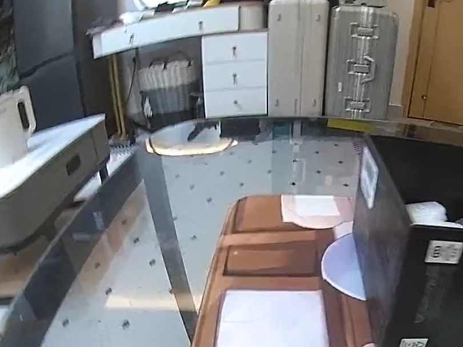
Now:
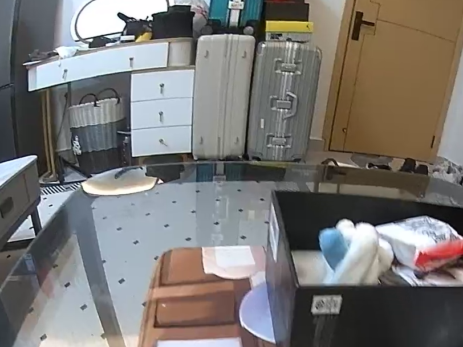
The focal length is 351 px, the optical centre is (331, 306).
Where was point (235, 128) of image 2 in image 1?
[312, 90]
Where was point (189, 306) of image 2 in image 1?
[263, 254]
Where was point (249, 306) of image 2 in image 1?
[332, 258]
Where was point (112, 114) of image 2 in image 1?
[183, 77]
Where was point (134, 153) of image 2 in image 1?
[208, 114]
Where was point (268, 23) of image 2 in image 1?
out of view
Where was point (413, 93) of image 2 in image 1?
out of view
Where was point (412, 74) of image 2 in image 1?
out of view
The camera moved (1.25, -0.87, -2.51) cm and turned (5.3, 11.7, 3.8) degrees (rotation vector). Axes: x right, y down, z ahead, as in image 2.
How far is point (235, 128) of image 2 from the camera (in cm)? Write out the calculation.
Match in image 1: (312, 90)
Lens distortion: too large to triangulate
Depth by eye ≈ 164.5 cm
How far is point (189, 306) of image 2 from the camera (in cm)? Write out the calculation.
Match in image 1: (263, 254)
Lens distortion: too large to triangulate
Depth by eye ≈ 23.7 cm
